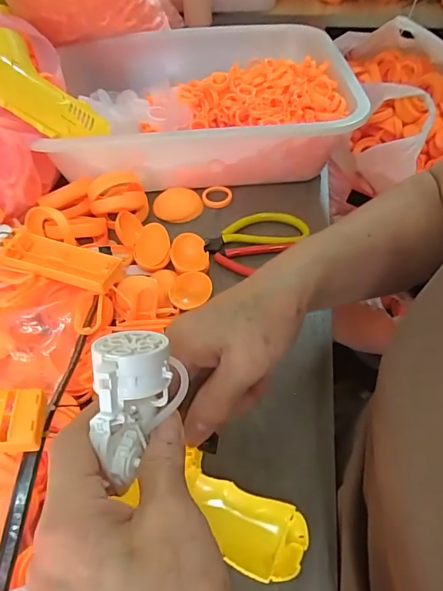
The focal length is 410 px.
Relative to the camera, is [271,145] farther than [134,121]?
No

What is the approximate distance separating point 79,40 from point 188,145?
0.303 m

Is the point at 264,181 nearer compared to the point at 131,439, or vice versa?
the point at 131,439

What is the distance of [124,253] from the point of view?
16.93 inches

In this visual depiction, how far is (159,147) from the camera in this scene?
0.417 metres

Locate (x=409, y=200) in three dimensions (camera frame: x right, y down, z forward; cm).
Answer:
(13.5, -6.8, 29.5)

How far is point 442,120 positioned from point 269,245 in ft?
1.726

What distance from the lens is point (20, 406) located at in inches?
9.19

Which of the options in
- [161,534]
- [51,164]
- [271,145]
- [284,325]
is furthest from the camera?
[51,164]

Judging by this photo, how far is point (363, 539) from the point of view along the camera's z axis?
231 millimetres

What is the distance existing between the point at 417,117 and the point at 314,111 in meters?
0.419

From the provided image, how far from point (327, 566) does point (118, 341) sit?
19.8 centimetres

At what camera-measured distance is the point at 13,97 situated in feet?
1.317

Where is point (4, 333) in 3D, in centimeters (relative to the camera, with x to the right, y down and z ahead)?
(-15.6, 2.7, 29.7)

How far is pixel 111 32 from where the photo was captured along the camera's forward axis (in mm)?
572

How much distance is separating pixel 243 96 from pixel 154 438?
0.434m

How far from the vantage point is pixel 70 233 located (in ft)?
1.302

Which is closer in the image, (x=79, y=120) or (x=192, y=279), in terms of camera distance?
(x=192, y=279)

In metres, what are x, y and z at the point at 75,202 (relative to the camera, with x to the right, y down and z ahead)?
(-0.154, -0.098, 0.435)

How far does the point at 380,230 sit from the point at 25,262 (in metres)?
0.282

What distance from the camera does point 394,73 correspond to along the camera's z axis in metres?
0.760

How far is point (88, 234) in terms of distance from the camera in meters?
0.405

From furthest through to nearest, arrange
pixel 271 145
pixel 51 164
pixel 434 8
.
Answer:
pixel 434 8
pixel 51 164
pixel 271 145
